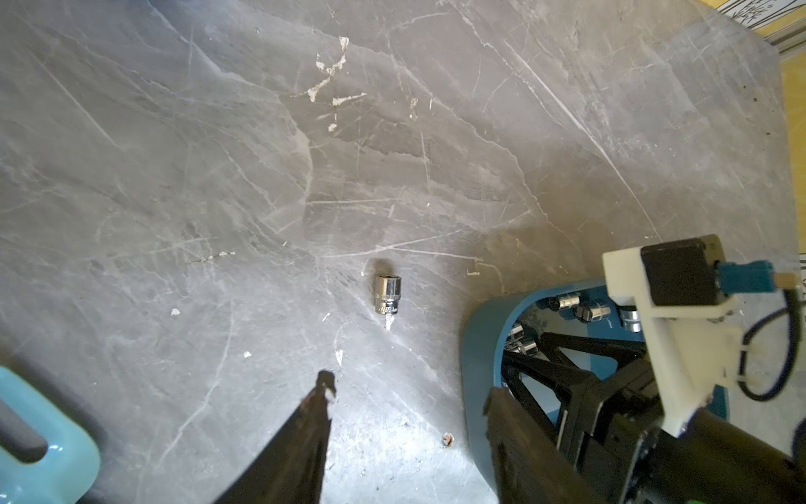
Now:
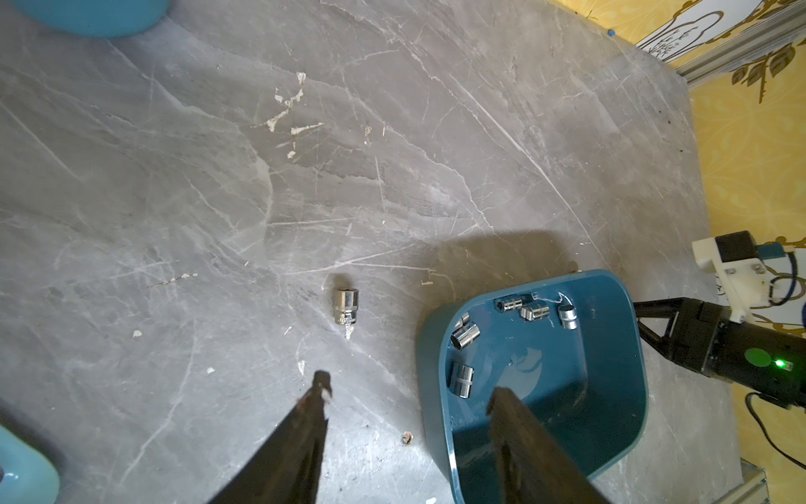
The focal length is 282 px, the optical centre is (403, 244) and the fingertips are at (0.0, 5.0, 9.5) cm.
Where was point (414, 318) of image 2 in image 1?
[458, 312]
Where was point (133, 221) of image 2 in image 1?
[171, 194]
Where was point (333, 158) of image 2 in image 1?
[376, 132]
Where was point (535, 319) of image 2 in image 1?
[593, 320]
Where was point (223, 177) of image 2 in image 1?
[261, 150]
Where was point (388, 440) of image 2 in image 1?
[428, 440]
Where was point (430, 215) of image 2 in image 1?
[478, 198]
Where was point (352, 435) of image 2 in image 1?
[391, 432]
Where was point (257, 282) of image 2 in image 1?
[295, 264]
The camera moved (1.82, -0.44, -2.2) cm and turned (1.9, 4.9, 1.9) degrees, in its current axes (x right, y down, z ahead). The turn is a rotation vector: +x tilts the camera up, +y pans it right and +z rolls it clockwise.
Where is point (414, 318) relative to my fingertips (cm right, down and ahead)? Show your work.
Match in image 1: (458, 312)
Lens distortion: small
Without the rotation = (458, 312) rotated by (-1.9, -4.9, -1.9) degrees = (436, 320)
Shift in x = 436 − 414 = 22 px
Pixels from centre = 436 − 403 = 33 px
Depth = (focal length × move right − pixels from centre × move ahead) ÷ shift = (282 × 1.82 − 33 × (-2.2)) ÷ 22 = (513.24 − (-72.6)) ÷ 22 = 585.84 ÷ 22 = 26.6 cm
Right of the camera ≈ 1.0 cm
Down from the camera ≈ 6.5 cm
Offset = (right, down, depth) − fingertips = (1.0, 6.5, 26.6) − (0.0, 5.0, 9.5) = (1.0, 1.5, 17.1) cm
Is that point where the fingertips would close? no
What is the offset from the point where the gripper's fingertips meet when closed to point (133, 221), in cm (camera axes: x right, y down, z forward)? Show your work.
Match in image 1: (171, 194)
Lens distortion: small, but non-square pixels can throw off triangulation
Depth ≈ 18.8 cm
Right of the camera = (x − centre x) × depth ÷ focal length = (133 − 403) × 18.8 ÷ 282 = -18.0 cm
Down from the camera = (y − centre y) × depth ÷ focal length = (221 − 244) × 18.8 ÷ 282 = -1.5 cm
Offset = (right, down, depth) − fingertips = (-18.0, -1.5, 18.8) − (0.0, 5.0, 9.5) = (-18.0, -6.5, 9.3) cm
Is that point where the fingertips would close? no
